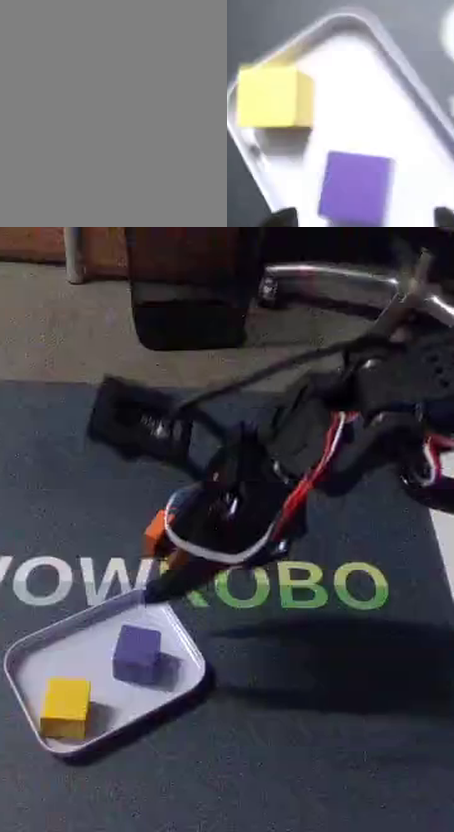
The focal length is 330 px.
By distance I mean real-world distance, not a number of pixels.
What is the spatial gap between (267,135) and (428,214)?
3.52 inches

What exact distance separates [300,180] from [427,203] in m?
0.064

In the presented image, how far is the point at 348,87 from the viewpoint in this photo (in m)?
0.173

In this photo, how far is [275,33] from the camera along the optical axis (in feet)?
0.599

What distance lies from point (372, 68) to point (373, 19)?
26 millimetres

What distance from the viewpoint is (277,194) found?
6.83 inches

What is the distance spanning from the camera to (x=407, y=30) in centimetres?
16.3

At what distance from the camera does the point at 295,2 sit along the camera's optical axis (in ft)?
0.590

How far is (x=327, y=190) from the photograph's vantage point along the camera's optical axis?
0.144 metres

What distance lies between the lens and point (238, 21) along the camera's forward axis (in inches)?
7.31

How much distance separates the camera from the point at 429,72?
0.159 meters

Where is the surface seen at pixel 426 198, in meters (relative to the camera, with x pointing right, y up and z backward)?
(0.041, -0.041, -0.157)

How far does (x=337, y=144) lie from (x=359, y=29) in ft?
0.200

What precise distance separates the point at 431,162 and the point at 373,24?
0.076 meters

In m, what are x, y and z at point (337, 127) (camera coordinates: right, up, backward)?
(-0.002, -0.007, -0.172)

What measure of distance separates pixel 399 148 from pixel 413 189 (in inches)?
0.80

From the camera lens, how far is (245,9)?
185mm

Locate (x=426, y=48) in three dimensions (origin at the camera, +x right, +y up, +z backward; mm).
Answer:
(43, 33, -160)
